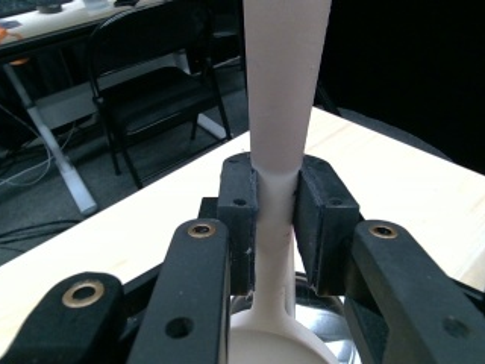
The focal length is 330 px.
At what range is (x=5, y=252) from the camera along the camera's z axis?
4.499 ft

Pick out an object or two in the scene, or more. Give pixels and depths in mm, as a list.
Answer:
- spatula [279, 137]: 86 mm

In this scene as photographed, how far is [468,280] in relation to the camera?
13.98 inches

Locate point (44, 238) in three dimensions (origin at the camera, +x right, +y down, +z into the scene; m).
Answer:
(-0.833, 0.240, 1.402)

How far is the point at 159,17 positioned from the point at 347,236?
45.24 inches

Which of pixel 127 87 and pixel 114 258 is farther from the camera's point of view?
pixel 127 87

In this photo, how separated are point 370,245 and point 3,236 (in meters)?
1.748

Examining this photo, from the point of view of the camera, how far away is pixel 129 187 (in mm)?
1617

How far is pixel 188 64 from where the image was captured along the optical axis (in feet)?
5.904

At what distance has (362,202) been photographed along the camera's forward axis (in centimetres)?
46.3

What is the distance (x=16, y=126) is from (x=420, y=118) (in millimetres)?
1974

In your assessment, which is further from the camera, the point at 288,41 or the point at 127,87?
the point at 127,87

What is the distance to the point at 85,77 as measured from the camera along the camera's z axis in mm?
1726

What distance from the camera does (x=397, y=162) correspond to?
51.8 cm

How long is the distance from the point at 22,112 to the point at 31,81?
318 mm

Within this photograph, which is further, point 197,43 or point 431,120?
point 197,43

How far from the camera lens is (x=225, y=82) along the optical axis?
2429mm

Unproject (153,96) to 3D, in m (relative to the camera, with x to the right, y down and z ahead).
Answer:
(-0.351, -0.340, 1.314)
